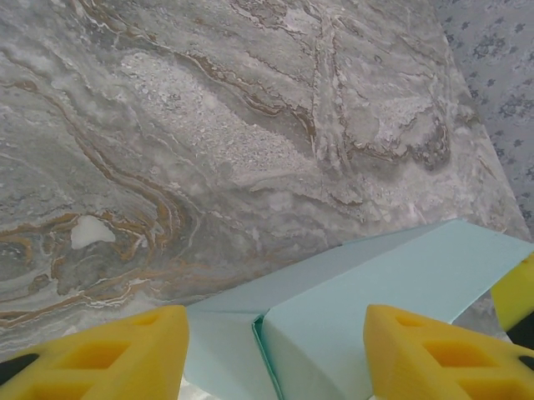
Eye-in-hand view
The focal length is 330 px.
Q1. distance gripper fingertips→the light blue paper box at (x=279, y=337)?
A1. about 0.015m

